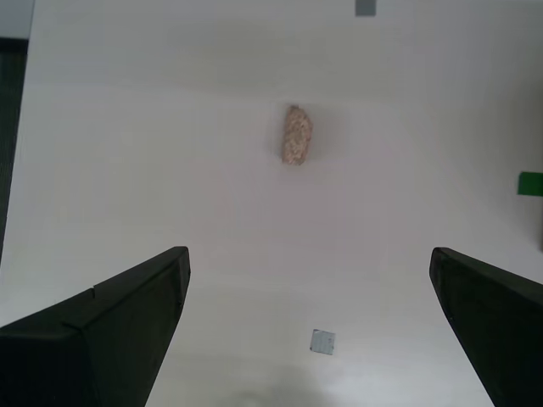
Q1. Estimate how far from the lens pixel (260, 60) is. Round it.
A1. 38 cm.

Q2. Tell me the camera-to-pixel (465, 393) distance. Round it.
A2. 35 cm.

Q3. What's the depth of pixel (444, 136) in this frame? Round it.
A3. 36 cm.

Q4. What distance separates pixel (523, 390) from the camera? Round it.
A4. 7 cm.

